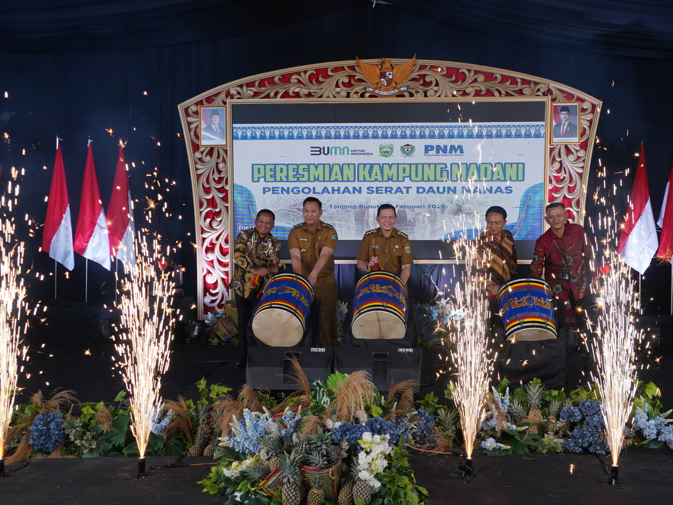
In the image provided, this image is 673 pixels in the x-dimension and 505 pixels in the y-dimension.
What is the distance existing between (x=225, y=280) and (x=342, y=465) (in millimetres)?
4035

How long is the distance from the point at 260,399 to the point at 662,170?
5002 millimetres

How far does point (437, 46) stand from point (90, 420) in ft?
15.9

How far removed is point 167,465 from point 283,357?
1.03 metres

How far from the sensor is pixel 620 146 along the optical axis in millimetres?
5913

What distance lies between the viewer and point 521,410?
318cm

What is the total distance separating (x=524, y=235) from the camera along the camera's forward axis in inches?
223

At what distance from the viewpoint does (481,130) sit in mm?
5721

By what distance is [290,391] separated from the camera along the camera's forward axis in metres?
3.67

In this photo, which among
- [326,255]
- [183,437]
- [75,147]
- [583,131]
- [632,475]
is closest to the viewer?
[632,475]

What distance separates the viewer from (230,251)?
5960 millimetres

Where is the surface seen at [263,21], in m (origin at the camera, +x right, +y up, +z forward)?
(-0.74, 2.35, 5.82)

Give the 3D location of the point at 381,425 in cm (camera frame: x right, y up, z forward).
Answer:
(18, -67, 220)

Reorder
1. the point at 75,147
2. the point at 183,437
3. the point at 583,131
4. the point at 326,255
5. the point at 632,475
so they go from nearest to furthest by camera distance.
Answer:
the point at 632,475 → the point at 183,437 → the point at 326,255 → the point at 583,131 → the point at 75,147

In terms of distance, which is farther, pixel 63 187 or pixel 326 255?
pixel 63 187

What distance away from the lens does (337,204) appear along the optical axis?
5.92m

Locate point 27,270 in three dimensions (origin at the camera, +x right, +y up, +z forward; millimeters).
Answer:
(-3468, -208, 6578)

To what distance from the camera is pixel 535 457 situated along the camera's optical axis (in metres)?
2.88

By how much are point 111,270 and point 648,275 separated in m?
5.96

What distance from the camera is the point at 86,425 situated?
127 inches

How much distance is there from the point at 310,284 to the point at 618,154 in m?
3.90

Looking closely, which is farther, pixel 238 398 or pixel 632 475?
pixel 238 398

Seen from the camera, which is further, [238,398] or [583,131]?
[583,131]
